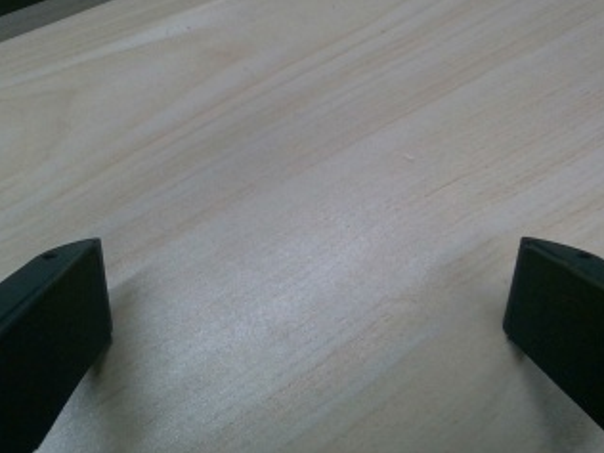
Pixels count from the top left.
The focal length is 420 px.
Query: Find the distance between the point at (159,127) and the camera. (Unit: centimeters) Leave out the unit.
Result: 16.2
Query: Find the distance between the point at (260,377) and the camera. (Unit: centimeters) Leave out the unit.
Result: 12.2
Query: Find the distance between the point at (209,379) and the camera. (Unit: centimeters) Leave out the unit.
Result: 12.0
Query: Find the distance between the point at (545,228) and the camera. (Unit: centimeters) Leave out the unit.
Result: 15.1
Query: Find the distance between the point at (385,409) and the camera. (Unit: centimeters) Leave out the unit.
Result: 12.0
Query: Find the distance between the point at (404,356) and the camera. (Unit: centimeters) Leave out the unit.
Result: 12.8
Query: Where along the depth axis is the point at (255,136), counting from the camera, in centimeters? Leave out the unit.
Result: 16.2
